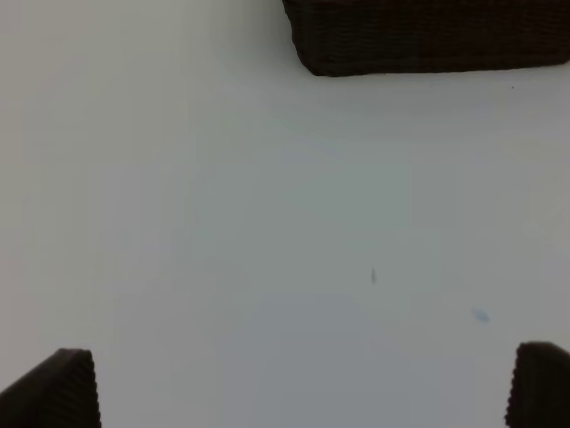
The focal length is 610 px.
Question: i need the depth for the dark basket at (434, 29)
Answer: 47.8 centimeters

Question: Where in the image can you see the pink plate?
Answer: I can't find the pink plate in this picture.

